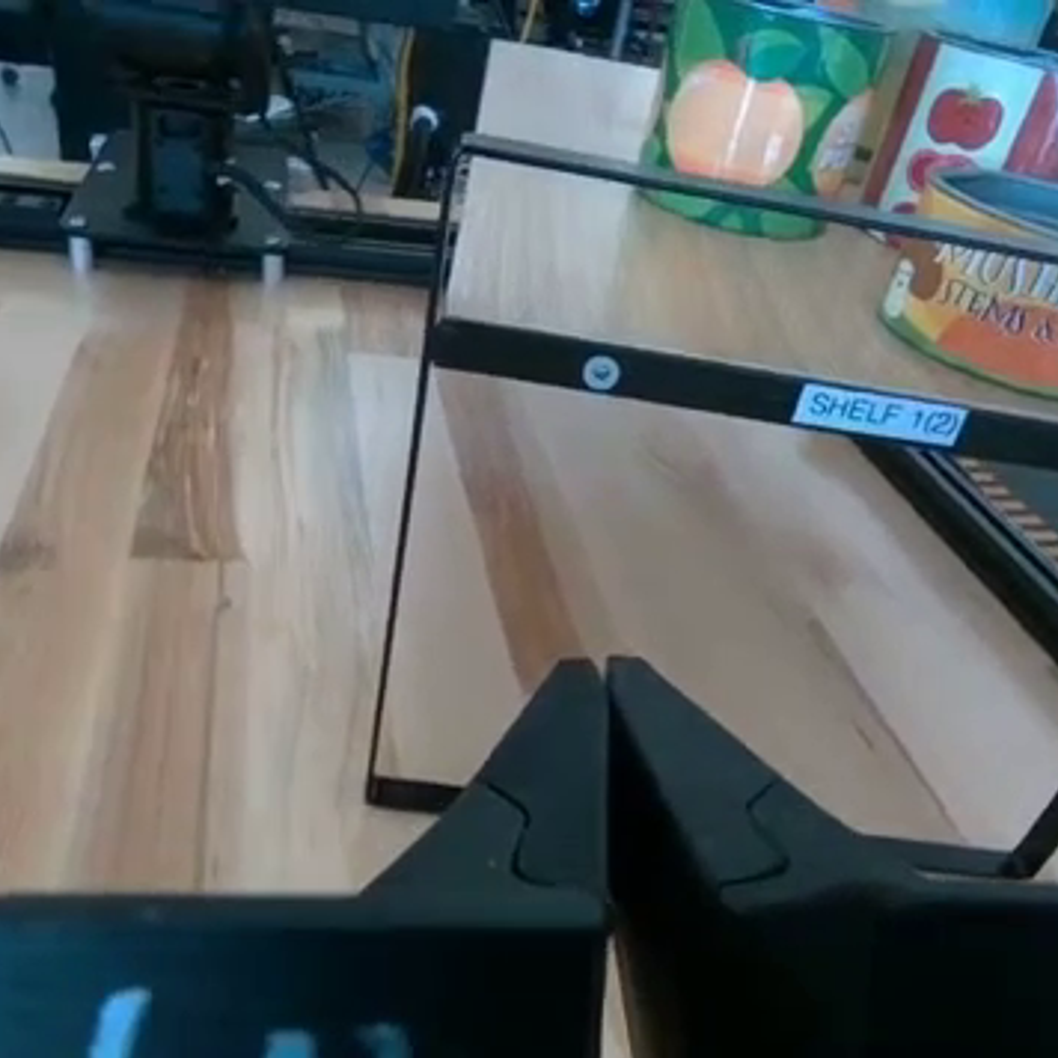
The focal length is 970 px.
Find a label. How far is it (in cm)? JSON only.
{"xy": [836, 411], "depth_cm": 20.4}
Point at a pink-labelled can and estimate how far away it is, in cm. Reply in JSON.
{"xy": [1003, 108], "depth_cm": 26.9}
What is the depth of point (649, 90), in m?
0.454
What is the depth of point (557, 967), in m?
0.035
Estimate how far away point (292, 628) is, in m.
0.331
